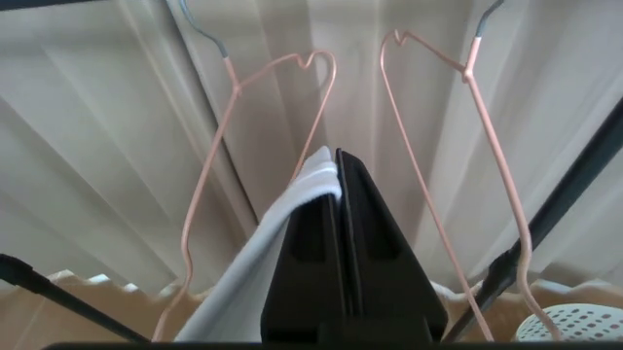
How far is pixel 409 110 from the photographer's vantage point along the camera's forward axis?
55.6cm

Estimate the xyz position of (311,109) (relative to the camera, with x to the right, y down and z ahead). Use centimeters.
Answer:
(0.0, -11.8, 56.8)

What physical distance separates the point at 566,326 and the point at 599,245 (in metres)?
0.250

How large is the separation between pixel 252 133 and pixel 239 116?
0.048 meters

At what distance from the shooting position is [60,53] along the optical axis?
1.634 feet

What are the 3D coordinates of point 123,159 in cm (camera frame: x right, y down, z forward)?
(-40.5, -3.3, 67.3)

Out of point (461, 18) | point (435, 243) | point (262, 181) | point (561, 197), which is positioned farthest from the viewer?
point (435, 243)

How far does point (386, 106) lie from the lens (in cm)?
55.9

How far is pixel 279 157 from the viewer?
26.28 inches

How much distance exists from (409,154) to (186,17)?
1.511 feet

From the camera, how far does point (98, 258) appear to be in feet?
3.495

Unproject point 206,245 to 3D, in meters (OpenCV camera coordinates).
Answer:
(-0.314, 0.209, 0.942)

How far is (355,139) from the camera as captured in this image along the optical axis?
0.622 meters

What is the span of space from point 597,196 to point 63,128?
1144 millimetres

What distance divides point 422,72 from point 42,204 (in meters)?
0.984

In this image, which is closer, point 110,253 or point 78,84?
point 78,84

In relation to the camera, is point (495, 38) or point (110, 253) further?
point (110, 253)

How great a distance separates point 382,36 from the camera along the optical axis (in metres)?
0.466

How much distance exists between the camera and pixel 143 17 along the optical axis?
1.488ft

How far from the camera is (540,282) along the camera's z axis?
3.575ft

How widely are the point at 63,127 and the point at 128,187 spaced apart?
18.7 centimetres

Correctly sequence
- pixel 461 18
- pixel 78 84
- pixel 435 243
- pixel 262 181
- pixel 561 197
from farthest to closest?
1. pixel 435 243
2. pixel 262 181
3. pixel 78 84
4. pixel 461 18
5. pixel 561 197

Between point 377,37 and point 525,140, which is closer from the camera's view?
point 377,37
